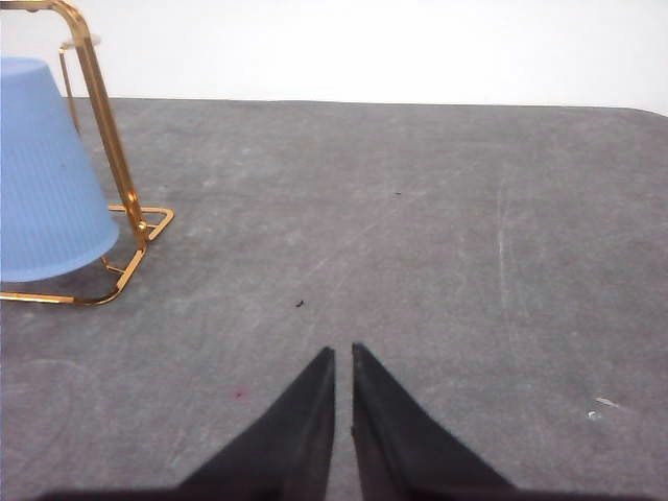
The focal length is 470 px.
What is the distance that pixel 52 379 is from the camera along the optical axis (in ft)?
0.851

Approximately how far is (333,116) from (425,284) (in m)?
0.367

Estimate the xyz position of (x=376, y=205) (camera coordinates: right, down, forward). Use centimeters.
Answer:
(3.0, -4.0, 42.8)

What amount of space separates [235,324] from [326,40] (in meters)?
0.482

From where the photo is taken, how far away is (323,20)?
631 mm

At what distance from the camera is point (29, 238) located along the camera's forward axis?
0.854 ft

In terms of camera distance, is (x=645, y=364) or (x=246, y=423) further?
(x=645, y=364)

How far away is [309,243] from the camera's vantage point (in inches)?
14.71

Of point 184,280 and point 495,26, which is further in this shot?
point 495,26

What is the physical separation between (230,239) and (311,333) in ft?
0.418

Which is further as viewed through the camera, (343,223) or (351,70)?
(351,70)

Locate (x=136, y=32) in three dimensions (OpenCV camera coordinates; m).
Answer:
(-0.283, -0.297, 0.650)

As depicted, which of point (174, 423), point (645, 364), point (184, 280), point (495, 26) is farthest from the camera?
point (495, 26)

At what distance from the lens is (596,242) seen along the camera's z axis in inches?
14.86

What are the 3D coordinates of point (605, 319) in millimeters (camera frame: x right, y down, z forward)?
(167, 45, 302)

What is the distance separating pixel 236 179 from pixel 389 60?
31.6cm

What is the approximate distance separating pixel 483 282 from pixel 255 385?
17.3 centimetres

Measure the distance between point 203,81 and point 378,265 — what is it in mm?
476

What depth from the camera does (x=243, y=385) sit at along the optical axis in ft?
0.843

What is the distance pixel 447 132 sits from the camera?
0.583m

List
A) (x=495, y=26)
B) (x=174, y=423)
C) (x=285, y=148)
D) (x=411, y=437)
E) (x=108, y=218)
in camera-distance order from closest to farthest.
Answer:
(x=411, y=437) → (x=174, y=423) → (x=108, y=218) → (x=285, y=148) → (x=495, y=26)

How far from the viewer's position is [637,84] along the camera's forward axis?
25.77 inches

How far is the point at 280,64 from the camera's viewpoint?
66.4 centimetres
